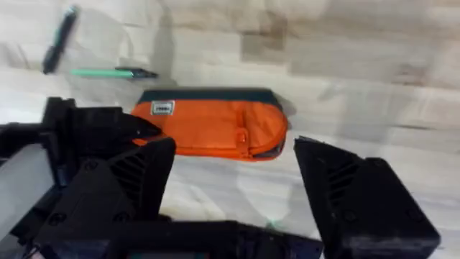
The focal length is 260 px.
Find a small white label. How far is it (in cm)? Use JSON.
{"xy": [162, 106], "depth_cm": 37.5}
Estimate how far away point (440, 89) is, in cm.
31.6
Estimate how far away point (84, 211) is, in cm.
11.2
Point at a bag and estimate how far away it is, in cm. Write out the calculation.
Location: (226, 123)
Edges: (154, 124), (287, 124)
Size in pixels = 287 - 154 = 133 px
True size ≈ 18.0 cm
Depth = focal length * true size / size in pixels = 260 * 18.0 / 133 = 35.2 cm
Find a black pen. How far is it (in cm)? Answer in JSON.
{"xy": [54, 51], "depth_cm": 41.4}
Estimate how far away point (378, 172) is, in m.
0.131
